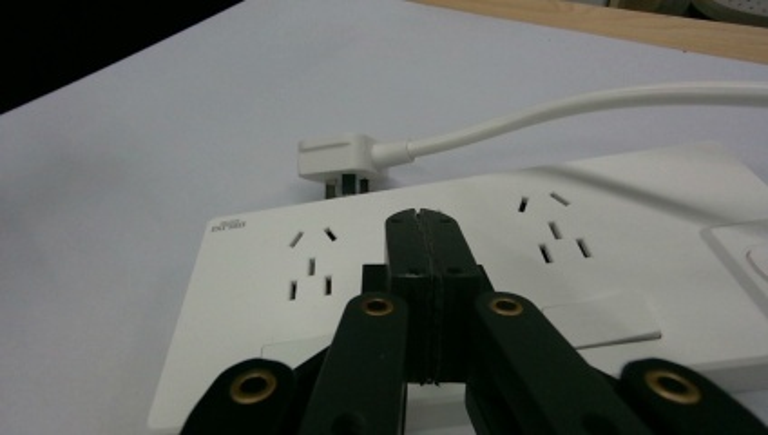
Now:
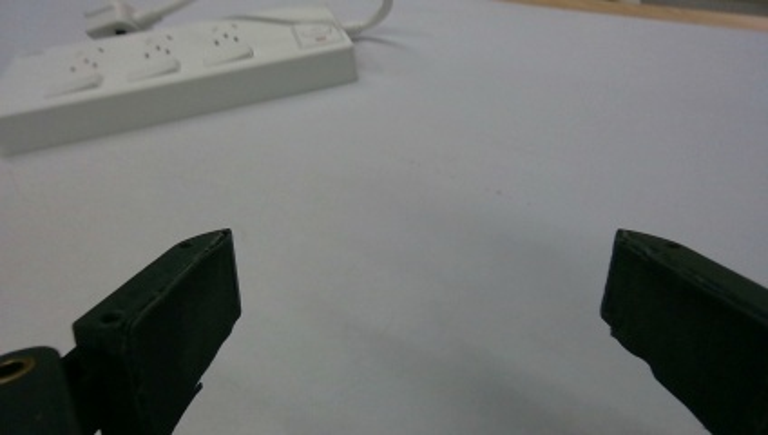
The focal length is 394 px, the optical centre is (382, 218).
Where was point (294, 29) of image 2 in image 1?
[713, 241]
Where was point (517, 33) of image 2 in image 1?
out of view
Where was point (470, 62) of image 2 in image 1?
out of view
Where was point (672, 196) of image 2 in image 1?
out of view
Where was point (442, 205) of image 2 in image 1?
out of view
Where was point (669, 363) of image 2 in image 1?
on the gripper
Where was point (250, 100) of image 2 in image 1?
hidden
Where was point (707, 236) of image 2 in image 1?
out of view
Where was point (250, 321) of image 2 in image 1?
out of view
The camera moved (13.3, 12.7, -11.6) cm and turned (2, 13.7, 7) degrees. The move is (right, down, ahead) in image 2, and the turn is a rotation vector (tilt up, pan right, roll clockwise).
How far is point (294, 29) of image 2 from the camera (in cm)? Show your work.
Same point in image 1: (713, 241)
Lens distortion: small
Without the rotation = (713, 241) rotated by (-2, -13.7, -7) degrees = (578, 221)
Disparity in x = 578 − 294 = 284 px
Pixels from centre = 578 − 382 = 196 px
Depth = (focal length × move right − pixels from centre × move ahead) ÷ disparity = (394 × 13.3 − 196 × (-11.6)) ÷ 284 = (5240.2 − (-2273.6)) ÷ 284 = 7513.8 ÷ 284 = 26.5 cm
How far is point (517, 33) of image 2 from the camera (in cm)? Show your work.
Same point in image 1: out of view, so can't triangulate
Estimated depth ≈ 30.1 cm
